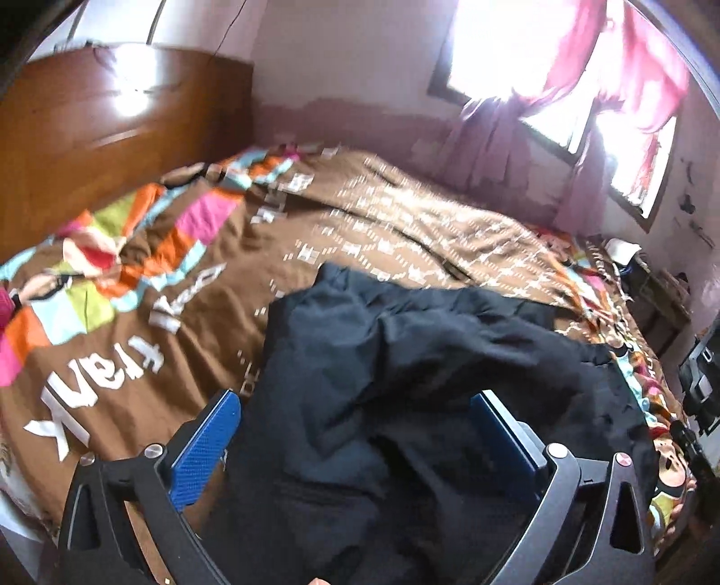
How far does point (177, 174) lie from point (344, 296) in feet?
2.221

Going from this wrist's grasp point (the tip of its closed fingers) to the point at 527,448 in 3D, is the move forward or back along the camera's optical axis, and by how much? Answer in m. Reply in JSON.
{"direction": "back", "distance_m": 0.063}

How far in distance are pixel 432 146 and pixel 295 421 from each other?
4.597 ft

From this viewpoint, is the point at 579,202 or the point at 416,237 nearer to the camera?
the point at 416,237

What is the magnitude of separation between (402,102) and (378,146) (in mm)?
268

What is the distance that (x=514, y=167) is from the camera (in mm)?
1079

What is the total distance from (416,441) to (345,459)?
0.049m

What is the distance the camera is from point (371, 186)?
710 mm

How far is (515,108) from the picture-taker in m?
0.918

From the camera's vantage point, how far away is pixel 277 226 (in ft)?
1.691

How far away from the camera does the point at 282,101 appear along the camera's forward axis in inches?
42.70

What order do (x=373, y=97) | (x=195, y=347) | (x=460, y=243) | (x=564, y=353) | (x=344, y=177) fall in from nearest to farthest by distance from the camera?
(x=564, y=353)
(x=195, y=347)
(x=460, y=243)
(x=344, y=177)
(x=373, y=97)

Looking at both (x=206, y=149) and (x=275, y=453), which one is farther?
(x=206, y=149)

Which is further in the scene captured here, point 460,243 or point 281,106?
point 281,106

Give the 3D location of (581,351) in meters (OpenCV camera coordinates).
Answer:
(0.318, 0.054, 0.294)

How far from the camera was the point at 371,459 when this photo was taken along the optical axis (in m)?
0.158

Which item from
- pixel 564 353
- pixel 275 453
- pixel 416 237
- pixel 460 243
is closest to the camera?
pixel 275 453

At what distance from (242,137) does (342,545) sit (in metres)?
1.530

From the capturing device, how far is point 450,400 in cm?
18.0

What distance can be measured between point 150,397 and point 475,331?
302 millimetres

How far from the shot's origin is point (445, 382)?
18.6 cm

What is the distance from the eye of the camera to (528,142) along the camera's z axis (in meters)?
1.012

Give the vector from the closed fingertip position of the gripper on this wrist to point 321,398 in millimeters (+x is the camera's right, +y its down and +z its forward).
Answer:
(-21, 18, 35)

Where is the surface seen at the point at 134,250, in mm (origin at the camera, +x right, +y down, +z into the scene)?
(-409, -116, 381)

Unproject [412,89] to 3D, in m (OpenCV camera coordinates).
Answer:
(0.274, -1.074, 0.990)

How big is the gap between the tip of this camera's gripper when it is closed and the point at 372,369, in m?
0.067

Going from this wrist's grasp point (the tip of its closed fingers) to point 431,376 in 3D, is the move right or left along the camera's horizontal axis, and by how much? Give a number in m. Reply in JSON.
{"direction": "right", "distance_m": 0.054}
